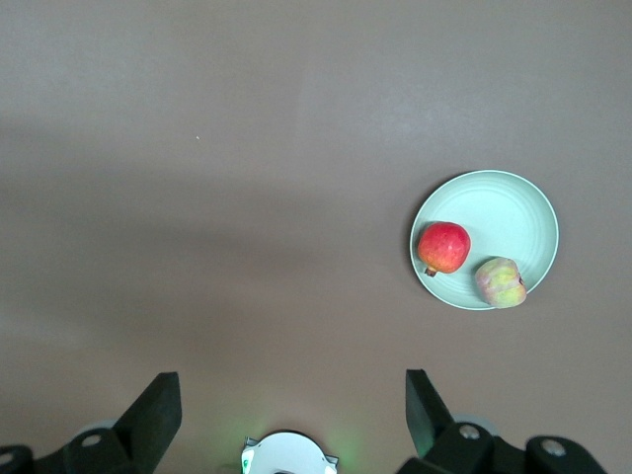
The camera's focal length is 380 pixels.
With respect to the plate located at (508, 217), what is the relative position of the fruit located at (444, 242) along the camera's left/right, up/down and forward/back axes? Use centimetres. Positive means right and down and forward. Format: JSON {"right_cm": -11.6, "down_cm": 3.8, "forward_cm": -4.8}
Is the fruit located at (444, 242) narrow enough to fit between fingers that open to 5 cm? Format: JSON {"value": false}
